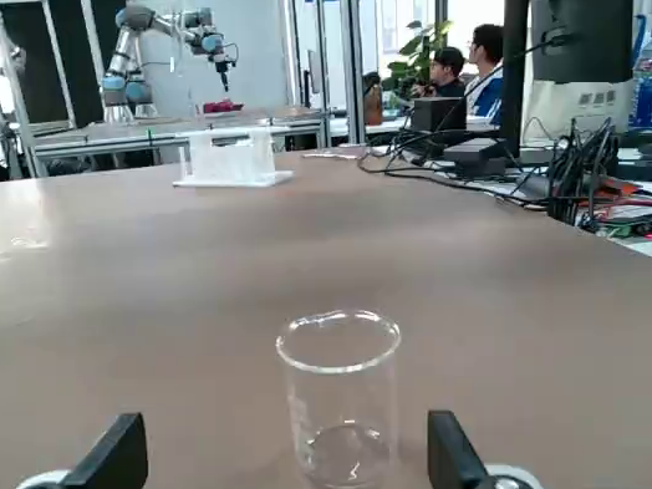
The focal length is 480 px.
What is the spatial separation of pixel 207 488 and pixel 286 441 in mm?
41

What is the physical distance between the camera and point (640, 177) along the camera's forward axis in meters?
0.712

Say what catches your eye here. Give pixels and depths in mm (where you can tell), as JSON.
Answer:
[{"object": "clear empty beaker", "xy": [340, 398]}, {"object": "dark monitor", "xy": [589, 14], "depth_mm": 736}]

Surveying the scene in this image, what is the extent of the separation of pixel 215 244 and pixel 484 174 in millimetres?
493

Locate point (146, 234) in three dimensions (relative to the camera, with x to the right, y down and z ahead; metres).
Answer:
(-0.225, -0.012, 0.597)

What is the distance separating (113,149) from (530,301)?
180.6 cm

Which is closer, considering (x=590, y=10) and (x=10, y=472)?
(x=10, y=472)

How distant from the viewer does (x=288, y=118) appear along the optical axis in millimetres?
1969

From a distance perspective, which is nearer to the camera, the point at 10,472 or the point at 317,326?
the point at 10,472

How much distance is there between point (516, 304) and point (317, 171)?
0.682 m

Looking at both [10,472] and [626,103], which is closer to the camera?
[10,472]

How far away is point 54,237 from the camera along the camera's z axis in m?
0.615

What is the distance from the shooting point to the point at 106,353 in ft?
1.006

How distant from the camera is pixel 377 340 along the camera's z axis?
0.296 m

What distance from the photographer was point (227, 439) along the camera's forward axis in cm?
21.9

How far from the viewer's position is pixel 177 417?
23.7cm

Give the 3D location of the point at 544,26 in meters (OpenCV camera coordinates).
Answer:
(0.402, -0.401, 0.902)

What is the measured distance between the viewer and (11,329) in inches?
13.91
